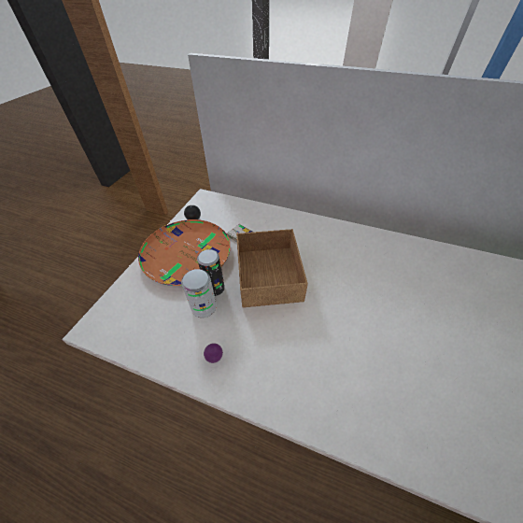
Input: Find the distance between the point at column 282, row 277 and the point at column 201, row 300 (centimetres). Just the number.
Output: 24.9
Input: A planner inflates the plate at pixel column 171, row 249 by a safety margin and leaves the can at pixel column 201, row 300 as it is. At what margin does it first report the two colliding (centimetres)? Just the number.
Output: 3.8
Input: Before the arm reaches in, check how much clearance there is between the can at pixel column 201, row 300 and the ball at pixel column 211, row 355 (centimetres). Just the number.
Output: 8.5
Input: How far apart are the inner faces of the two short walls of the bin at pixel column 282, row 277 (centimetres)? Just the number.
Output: 19.5
